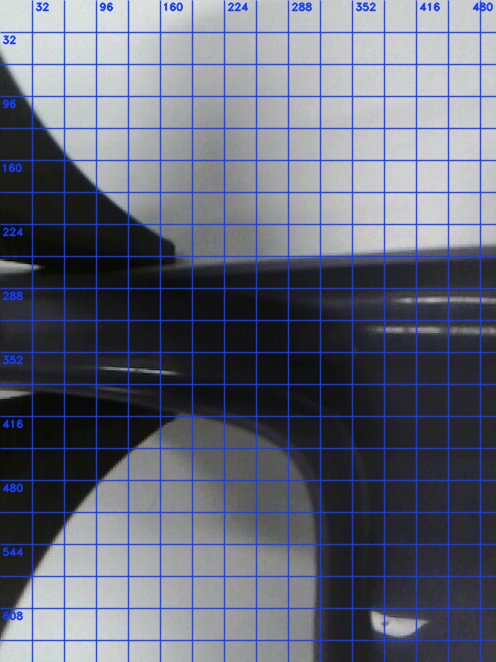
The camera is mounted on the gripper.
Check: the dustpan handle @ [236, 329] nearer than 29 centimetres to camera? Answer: yes
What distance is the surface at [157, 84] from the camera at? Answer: 13.0 centimetres
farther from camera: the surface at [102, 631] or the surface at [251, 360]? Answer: the surface at [102, 631]
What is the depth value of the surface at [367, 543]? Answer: 10.8 centimetres
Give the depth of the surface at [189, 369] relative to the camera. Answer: 12.3 centimetres
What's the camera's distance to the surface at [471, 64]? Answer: 9.7 centimetres
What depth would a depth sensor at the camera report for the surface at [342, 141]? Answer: 10.8 centimetres
